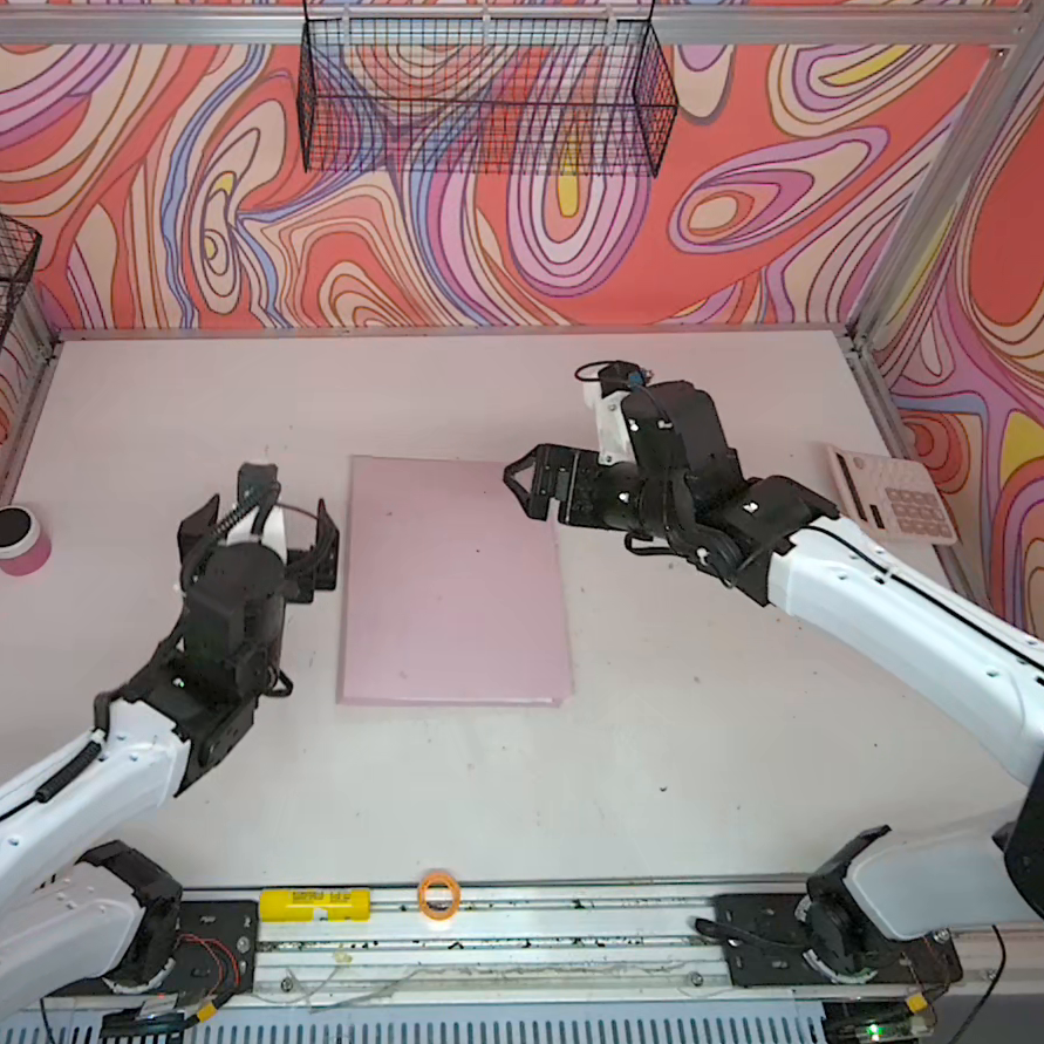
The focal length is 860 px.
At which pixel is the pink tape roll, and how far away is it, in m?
(9, 533), 0.956 m
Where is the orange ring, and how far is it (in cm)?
(435, 878), 77.9 cm
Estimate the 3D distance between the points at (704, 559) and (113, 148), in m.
0.852
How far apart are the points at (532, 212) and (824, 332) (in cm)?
49.4
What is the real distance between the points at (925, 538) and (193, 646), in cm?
85.4
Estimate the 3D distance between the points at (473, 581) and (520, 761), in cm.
19.8
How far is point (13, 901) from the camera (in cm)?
47.3
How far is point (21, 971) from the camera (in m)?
0.525
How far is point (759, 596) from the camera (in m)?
0.589
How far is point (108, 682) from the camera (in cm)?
62.5
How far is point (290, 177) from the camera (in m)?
1.096
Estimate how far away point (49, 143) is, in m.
1.043
